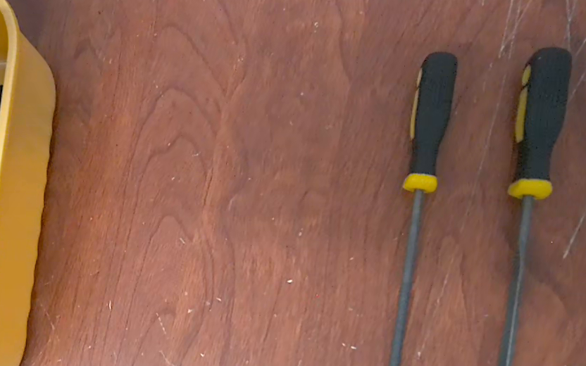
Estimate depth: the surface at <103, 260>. 26 cm
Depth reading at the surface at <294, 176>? 26 cm
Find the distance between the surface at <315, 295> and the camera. 25 cm
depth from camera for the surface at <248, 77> 28 cm
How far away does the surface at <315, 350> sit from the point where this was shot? 24 cm
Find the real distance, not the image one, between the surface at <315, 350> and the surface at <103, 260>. 13 cm
